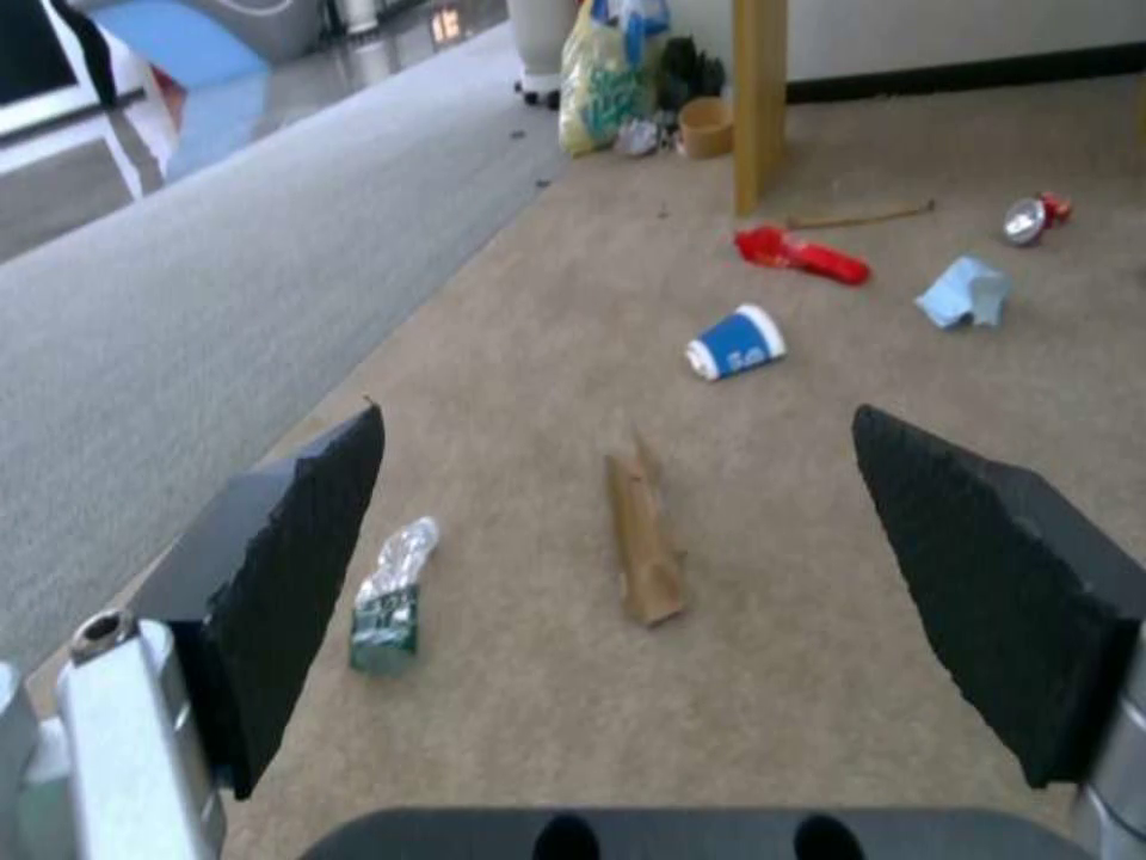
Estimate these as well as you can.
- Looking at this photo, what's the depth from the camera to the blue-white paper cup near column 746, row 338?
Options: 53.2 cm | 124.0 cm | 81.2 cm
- 81.2 cm
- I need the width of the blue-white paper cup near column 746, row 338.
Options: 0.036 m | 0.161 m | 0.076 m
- 0.076 m
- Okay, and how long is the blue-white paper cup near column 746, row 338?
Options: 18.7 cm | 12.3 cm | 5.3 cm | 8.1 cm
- 12.3 cm
